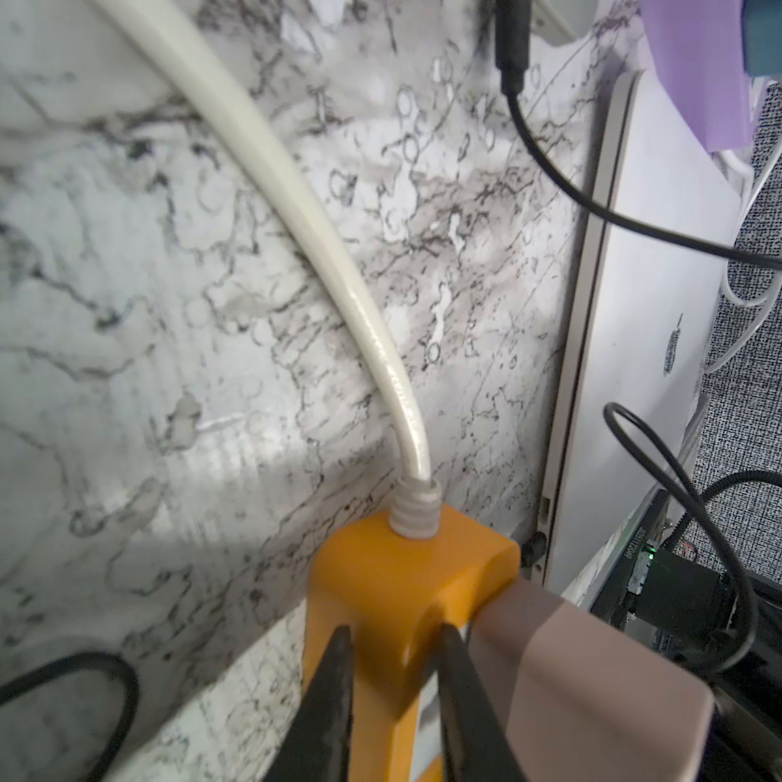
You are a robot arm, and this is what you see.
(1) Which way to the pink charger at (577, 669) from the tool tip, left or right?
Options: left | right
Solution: right
